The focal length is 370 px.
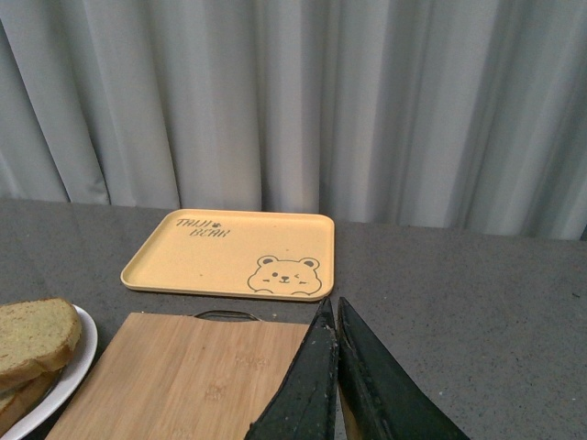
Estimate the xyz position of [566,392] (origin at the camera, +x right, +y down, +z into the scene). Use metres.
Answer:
(0.285, 0.177, 0.380)

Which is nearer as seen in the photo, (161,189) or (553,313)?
(553,313)

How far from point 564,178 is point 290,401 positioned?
0.737 metres

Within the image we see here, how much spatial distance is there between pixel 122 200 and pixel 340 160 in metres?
0.447

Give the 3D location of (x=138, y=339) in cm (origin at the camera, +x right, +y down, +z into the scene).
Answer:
(-18.2, 13.5, 42.5)

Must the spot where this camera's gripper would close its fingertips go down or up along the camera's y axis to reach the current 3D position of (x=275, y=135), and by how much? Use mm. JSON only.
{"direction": "up", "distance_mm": 181}

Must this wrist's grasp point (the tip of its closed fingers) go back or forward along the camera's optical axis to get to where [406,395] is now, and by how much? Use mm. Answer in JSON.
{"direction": "back", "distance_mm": 35}

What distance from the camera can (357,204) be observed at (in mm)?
695

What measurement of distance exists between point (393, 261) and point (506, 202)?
9.77 inches

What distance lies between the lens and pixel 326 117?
64.2cm

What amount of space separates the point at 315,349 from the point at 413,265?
534 millimetres

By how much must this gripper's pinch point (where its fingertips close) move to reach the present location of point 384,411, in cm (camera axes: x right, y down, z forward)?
(0.8, 1.0, -3.8)

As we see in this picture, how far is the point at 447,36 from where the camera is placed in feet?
1.797

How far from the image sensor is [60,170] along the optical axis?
0.709 meters

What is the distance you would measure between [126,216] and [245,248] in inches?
10.68

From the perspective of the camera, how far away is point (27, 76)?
603 mm

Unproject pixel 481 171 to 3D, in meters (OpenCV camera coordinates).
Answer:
(0.340, -0.096, 0.660)

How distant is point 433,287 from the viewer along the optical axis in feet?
1.735

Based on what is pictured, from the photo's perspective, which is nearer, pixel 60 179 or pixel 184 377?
pixel 184 377

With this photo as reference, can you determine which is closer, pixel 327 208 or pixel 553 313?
pixel 553 313

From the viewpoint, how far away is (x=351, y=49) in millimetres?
577

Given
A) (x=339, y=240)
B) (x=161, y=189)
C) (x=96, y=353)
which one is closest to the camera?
(x=96, y=353)

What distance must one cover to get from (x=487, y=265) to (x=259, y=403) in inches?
16.76

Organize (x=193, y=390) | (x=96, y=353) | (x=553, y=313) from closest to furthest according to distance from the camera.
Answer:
1. (x=193, y=390)
2. (x=96, y=353)
3. (x=553, y=313)

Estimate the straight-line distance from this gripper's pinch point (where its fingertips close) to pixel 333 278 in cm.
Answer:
45.5

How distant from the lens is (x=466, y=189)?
26.33 inches

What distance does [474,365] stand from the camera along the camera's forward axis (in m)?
0.409
